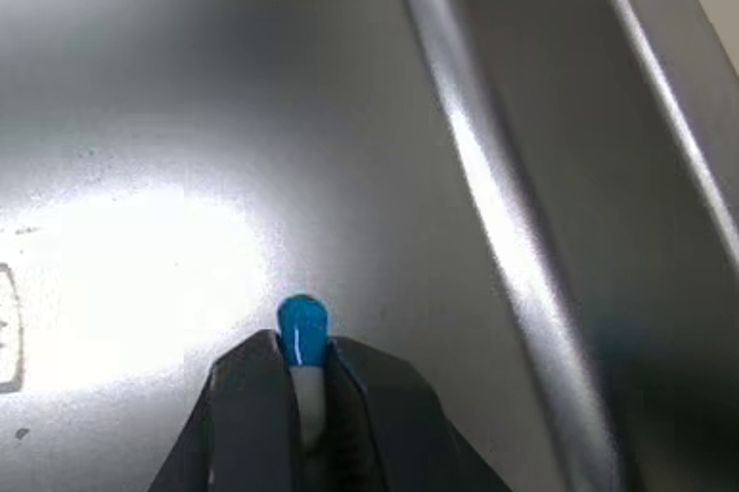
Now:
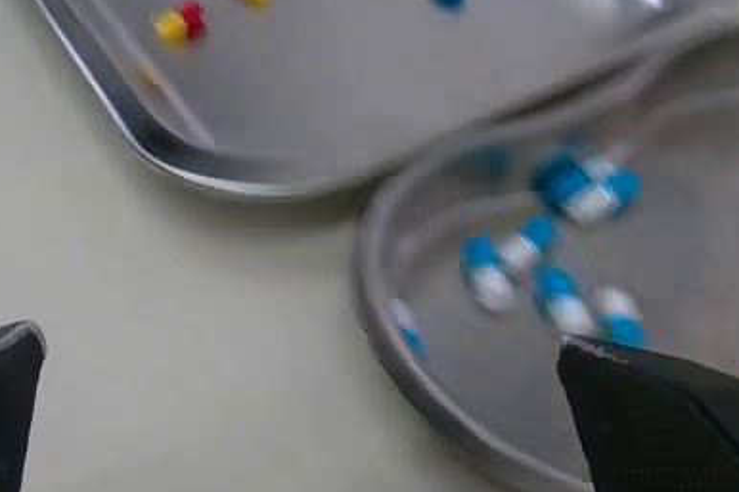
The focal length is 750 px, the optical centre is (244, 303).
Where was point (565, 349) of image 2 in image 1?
on the gripper
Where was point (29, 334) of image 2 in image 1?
on the gripper
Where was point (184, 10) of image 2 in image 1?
out of view
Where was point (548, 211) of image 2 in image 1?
out of view
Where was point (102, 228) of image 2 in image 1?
out of view
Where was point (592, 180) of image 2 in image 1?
out of view
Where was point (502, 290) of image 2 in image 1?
out of view
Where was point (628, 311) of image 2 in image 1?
out of view
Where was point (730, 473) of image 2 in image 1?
on the gripper
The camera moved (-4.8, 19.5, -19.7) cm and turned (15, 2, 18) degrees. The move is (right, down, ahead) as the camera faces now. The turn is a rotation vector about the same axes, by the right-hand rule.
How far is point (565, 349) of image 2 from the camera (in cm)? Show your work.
Match in image 1: it moves with the camera, so can't triangulate
Estimated depth ≈ 10.0 cm
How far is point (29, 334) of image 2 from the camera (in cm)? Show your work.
Match in image 1: it moves with the camera, so can't triangulate
Estimated depth ≈ 9.6 cm
